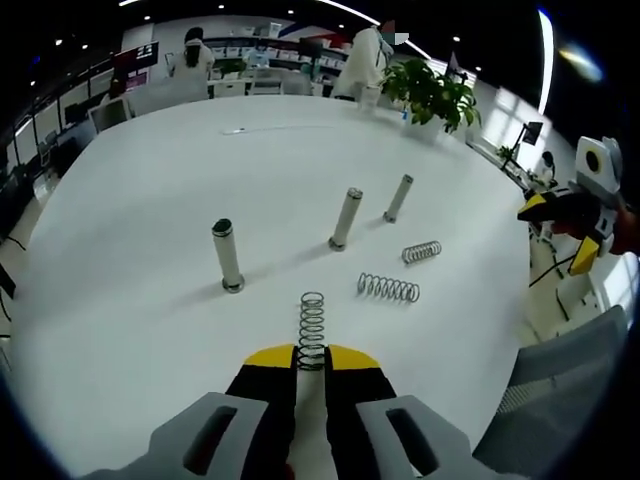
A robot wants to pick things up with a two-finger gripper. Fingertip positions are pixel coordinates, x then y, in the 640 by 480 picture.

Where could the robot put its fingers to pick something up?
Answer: [[333, 207], [360, 238]]

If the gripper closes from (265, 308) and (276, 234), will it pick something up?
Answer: No

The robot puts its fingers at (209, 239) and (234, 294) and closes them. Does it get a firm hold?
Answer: Yes

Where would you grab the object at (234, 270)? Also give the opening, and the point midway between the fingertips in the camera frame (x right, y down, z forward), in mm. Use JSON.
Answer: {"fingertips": [[210, 273], [247, 250]], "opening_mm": 29, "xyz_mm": [-54, 8, 126]}

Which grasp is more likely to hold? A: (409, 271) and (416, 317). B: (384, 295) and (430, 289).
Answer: A

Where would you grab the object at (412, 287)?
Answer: [[385, 273], [392, 304]]

